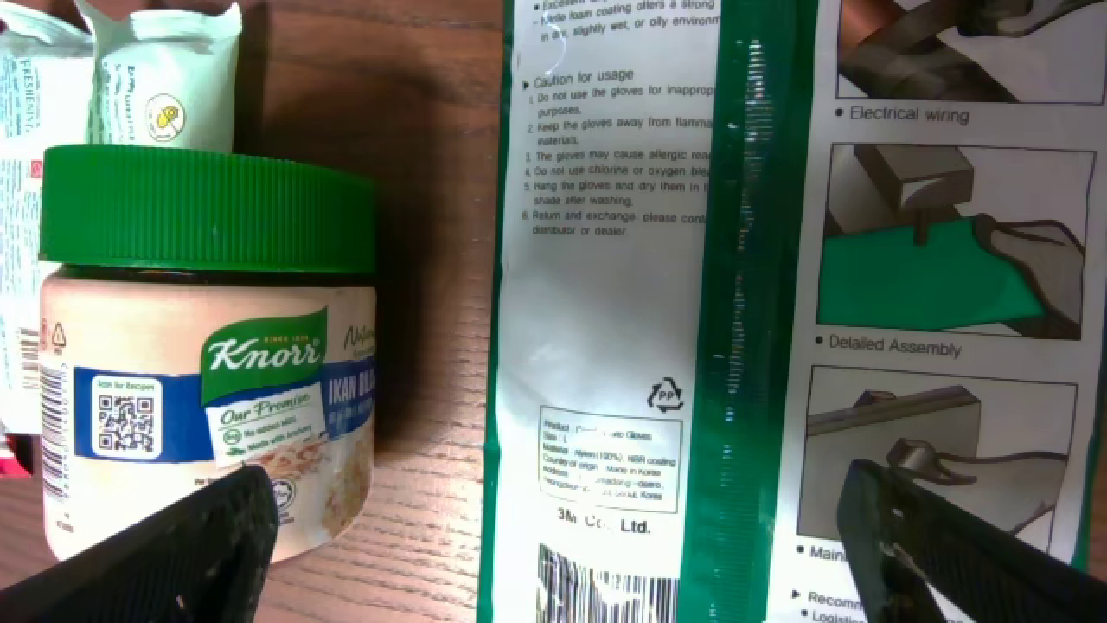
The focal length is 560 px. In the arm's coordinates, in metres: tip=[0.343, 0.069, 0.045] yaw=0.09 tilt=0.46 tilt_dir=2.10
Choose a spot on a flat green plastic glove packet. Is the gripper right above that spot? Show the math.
Flat green plastic glove packet: at (694, 260)
Spot straight below the gripper: (583, 452)
Offset right in the picture ≈ 0.025 m
Offset up in the picture ≈ 0.045 m
Picture right, in the arm's axes = (cos(yaw), sin(yaw)) = (cos(0.09), sin(0.09)) = (0.996, 0.090)
Picture up, in the arm's axes = (-sin(yaw), cos(yaw)) = (-0.090, 0.996)
Move = offset right × picture right + offset up × picture up = 0.025 × (0.996, 0.090) + 0.045 × (-0.090, 0.996) = (0.021, 0.047) m
Target = tip + move = (0.343, 0.069) + (0.021, 0.047) = (0.364, 0.116) m
Distance to move = √(0.021² + 0.047²) = 0.051 m
Lined up (within 0.02 m)? 0.051 ≥ 0.02, so no
